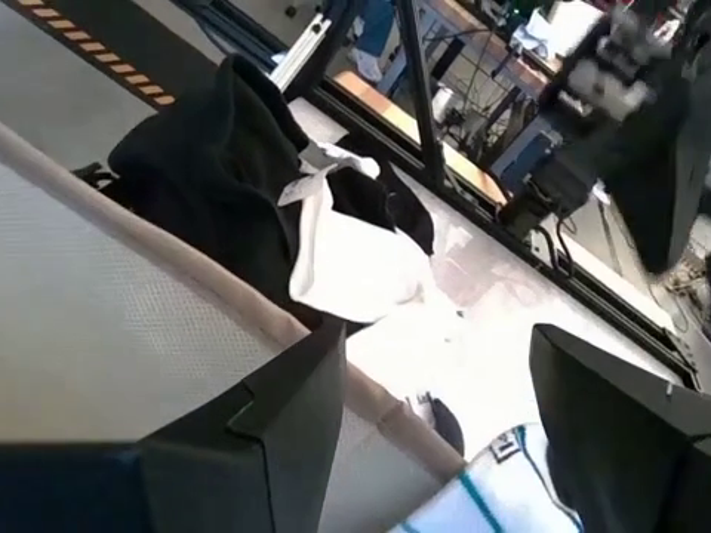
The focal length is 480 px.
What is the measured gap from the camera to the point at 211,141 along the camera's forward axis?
328 mm

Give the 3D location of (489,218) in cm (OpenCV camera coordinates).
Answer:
(19.5, -7.0, 68.4)

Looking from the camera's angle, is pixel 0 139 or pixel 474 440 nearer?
pixel 0 139

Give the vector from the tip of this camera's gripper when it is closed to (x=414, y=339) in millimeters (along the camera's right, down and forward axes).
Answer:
(37, 50, 343)

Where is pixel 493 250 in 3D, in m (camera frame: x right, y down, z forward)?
(0.193, -0.022, 0.656)

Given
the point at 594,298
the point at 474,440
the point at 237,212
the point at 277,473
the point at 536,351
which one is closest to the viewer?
the point at 277,473

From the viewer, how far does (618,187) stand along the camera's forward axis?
8.41 inches

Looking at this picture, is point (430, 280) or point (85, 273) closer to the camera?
point (85, 273)

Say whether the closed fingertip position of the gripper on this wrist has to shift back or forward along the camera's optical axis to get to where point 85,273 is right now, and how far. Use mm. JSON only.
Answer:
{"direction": "forward", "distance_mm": 28}

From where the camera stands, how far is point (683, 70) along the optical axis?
19.1cm

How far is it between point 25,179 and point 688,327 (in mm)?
3720

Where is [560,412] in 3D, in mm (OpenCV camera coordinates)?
(40, 29, 91)

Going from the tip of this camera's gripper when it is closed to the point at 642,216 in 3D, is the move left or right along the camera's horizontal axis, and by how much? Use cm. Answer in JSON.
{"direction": "right", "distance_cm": 10.5}

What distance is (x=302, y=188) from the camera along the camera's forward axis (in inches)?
13.09

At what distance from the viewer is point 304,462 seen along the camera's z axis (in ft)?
0.24

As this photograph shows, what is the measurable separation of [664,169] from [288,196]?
22.5 cm

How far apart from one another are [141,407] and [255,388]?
0.318 feet

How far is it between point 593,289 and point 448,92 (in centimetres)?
265.2

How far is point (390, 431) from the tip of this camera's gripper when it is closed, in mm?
35

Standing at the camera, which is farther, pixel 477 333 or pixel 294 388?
pixel 477 333

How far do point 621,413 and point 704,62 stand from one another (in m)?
0.19

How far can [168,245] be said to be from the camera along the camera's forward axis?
12.8 centimetres

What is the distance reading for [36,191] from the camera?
0.418ft

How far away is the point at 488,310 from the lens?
556mm

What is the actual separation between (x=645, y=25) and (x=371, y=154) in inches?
17.90

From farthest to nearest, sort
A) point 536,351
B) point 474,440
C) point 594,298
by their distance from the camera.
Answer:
point 594,298 > point 474,440 > point 536,351

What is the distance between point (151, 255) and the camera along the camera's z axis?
129 mm
